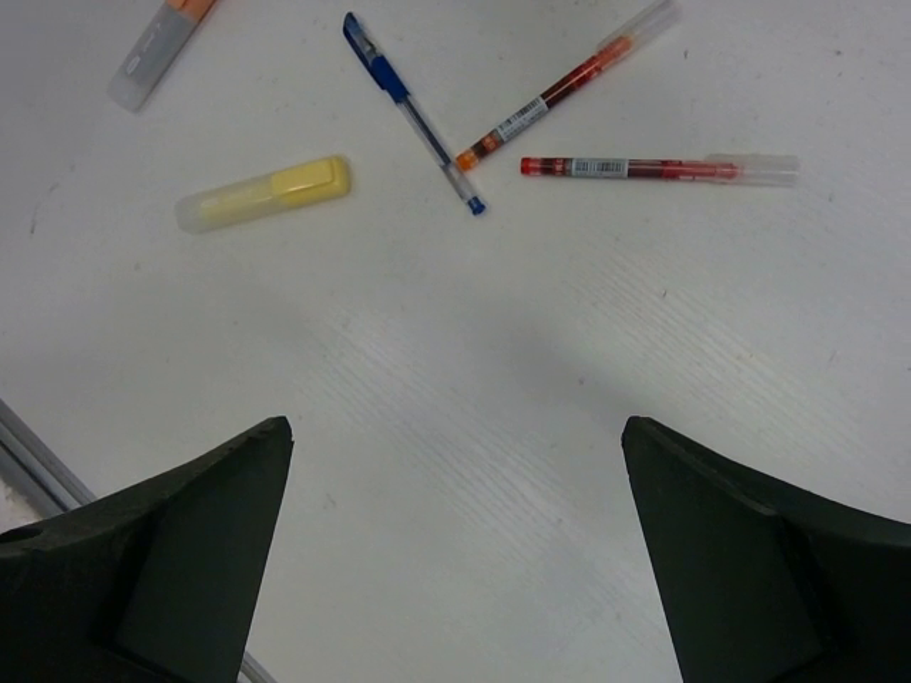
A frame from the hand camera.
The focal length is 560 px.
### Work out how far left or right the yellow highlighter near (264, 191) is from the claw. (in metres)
Just about 0.119 m to the left.

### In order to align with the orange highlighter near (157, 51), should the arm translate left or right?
Left.

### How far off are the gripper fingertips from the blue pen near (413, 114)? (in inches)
The blue pen near (413, 114) is 9.5 in away.

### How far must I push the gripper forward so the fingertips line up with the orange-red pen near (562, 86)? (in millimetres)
Looks like 229 mm.

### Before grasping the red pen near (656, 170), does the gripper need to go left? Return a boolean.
False

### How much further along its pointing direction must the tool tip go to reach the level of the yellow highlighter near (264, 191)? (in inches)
It's 8.7 in.

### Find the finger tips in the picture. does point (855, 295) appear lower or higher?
In the picture, point (855, 295) appears higher than the finger tips.

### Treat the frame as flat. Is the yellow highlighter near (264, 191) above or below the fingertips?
The yellow highlighter near (264, 191) appears above the fingertips in the frame.

